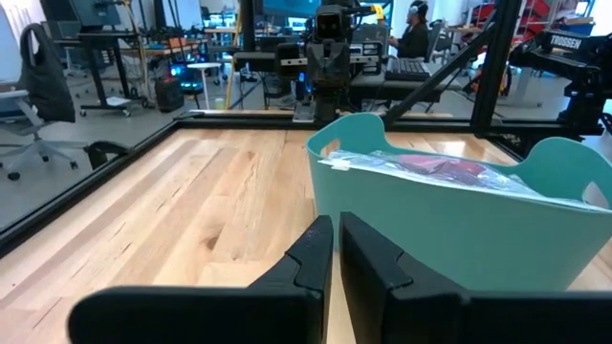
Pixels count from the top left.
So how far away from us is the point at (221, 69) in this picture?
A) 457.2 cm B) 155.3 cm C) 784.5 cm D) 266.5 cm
A

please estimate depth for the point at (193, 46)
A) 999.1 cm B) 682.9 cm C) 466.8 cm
C

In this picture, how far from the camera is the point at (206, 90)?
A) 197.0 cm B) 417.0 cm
B

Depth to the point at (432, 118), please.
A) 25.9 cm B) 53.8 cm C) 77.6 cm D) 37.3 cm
C

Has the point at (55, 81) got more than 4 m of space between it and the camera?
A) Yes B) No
B

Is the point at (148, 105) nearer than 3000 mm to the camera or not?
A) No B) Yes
A

